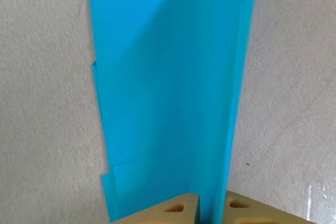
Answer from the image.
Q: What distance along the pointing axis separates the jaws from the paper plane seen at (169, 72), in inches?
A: The paper plane seen at (169, 72): 1.5 inches.
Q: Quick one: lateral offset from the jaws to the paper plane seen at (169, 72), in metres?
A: 0.014 metres left.
